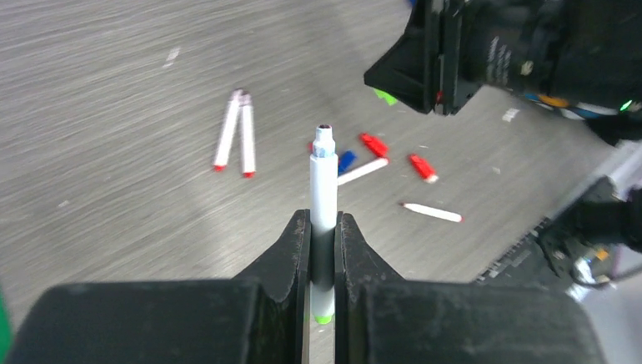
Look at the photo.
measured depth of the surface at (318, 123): 39.1 cm
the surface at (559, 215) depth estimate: 51.8 cm
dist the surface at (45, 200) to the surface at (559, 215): 61.5 cm
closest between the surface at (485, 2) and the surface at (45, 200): The surface at (485, 2)
